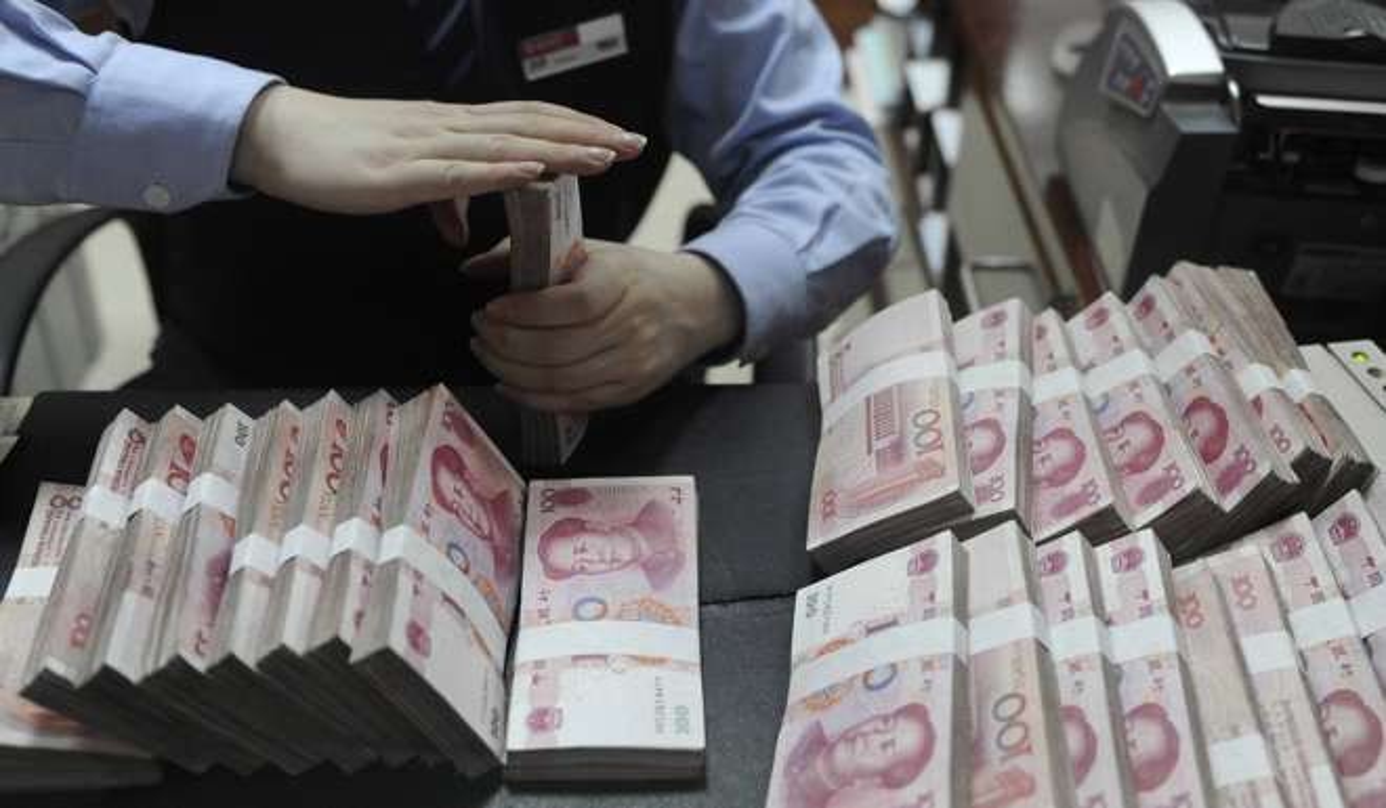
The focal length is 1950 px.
Which lies at a shorter distance from the camera: the spot at pixel column 1198, row 668 or the spot at pixel column 177, row 317? spot at pixel column 1198, row 668
What's the 3D distance the name badge @ column 574, row 47 to the spot at pixel column 759, row 61 in cm? No need to be exact. Digits only. 10
If you stretched a string from the spot at pixel column 177, row 317 straight to the spot at pixel column 1349, row 496, how long would it be in cm? No need to be exact. Digits only. 59
Does the spot at pixel column 1349, row 496 or the spot at pixel column 759, row 61 sit farther from the camera? spot at pixel column 759, row 61
From where this photo was taken, how far away is the name badge in cm? No need to be exact. Digits only. 91
